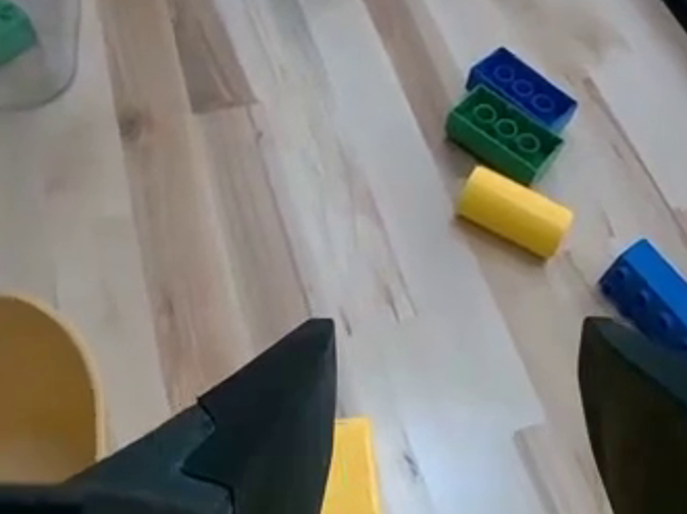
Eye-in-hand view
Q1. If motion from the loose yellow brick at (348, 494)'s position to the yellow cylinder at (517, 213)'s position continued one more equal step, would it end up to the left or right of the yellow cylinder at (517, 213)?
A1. right

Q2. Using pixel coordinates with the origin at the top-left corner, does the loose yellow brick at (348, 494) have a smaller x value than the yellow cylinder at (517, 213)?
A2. yes

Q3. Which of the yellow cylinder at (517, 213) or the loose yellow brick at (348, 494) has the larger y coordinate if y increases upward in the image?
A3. the yellow cylinder

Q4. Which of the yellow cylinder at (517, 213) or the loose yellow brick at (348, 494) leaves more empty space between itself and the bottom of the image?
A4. the yellow cylinder

